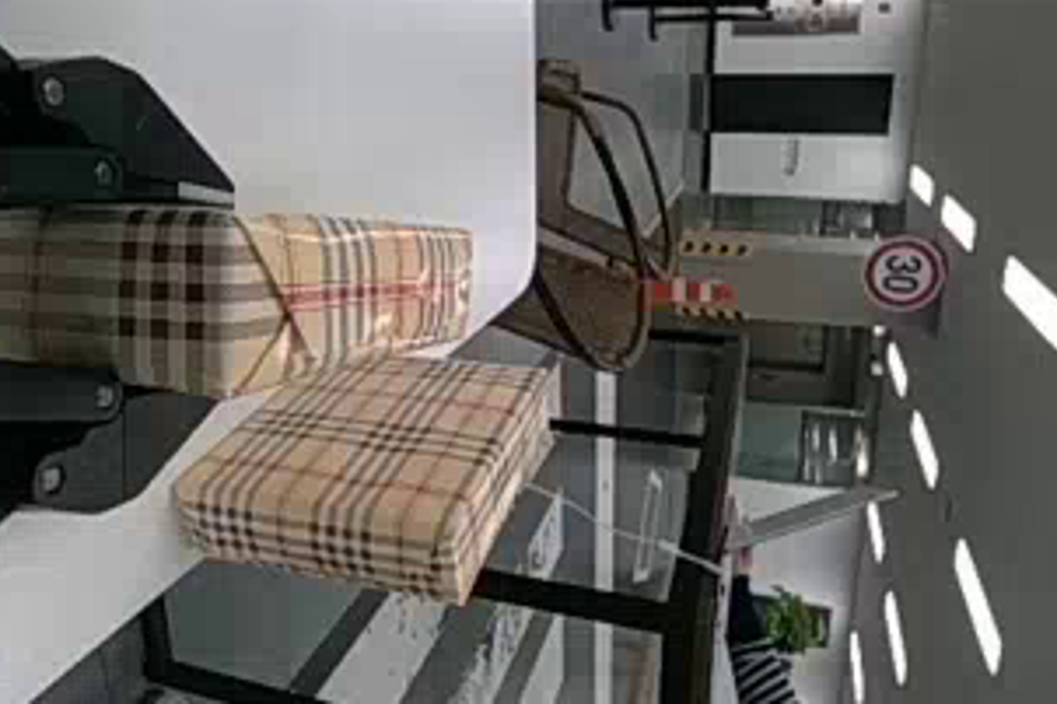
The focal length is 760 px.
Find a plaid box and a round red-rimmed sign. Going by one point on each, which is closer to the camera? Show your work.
Plaid box: at (355, 488), depth ≈ 24.1 cm
Round red-rimmed sign: at (908, 260), depth ≈ 455.0 cm
Depths: 24.1 < 455.0
Answer: plaid box
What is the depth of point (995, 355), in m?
5.615
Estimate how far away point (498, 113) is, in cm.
53.5
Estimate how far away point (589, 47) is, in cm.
443.3
